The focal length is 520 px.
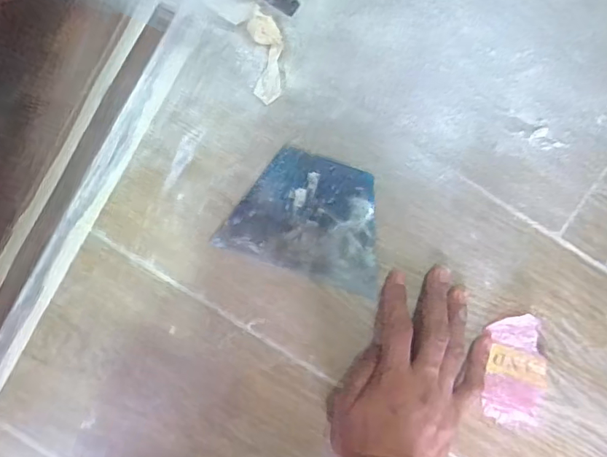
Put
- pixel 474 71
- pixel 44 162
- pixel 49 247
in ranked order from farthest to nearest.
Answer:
pixel 49 247 → pixel 474 71 → pixel 44 162

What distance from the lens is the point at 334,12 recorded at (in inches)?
16.31

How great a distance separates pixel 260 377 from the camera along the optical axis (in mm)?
453

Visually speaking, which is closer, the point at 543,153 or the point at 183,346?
the point at 543,153

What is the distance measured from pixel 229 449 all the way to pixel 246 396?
51 millimetres

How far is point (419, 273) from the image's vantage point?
1.403ft

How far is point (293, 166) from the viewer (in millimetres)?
428

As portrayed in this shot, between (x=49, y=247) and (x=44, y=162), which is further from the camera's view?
(x=49, y=247)

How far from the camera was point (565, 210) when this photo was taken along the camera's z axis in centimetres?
41.6

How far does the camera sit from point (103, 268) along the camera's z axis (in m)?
0.450

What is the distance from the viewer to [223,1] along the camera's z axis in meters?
0.414

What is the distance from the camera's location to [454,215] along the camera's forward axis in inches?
16.62

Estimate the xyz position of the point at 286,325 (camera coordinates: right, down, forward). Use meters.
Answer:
(-0.014, 0.084, 0.446)

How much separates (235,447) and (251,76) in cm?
32.1

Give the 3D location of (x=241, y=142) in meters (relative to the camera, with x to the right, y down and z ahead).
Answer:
(-0.052, -0.071, 0.429)

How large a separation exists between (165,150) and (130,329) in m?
0.161

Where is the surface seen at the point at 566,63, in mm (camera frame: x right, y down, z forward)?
(207, -129, 403)

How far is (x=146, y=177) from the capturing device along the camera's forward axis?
0.439 m

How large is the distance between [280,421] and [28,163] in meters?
0.292

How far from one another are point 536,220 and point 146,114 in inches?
13.13

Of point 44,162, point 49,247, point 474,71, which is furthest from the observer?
point 49,247

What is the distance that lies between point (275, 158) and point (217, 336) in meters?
0.163

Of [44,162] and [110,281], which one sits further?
[110,281]
